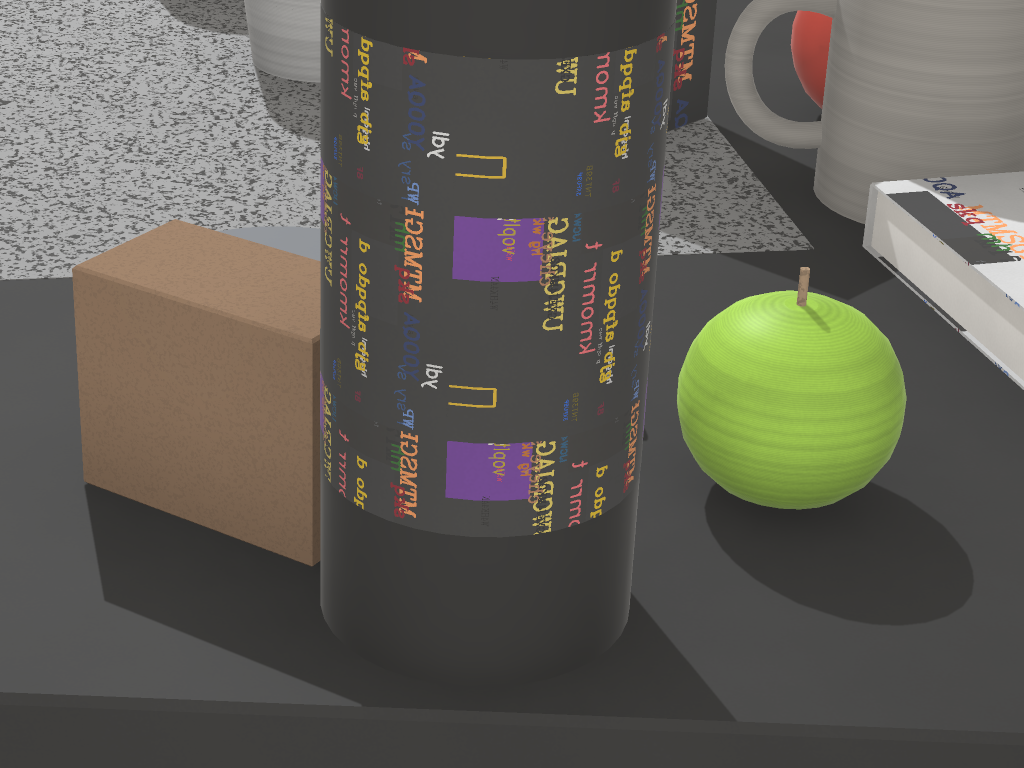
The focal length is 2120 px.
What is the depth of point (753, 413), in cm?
53.8
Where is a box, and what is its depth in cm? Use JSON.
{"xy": [204, 382], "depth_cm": 52.7}
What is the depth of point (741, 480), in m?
0.549
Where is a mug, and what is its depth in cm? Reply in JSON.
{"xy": [897, 92], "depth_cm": 72.8}
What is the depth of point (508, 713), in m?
0.479
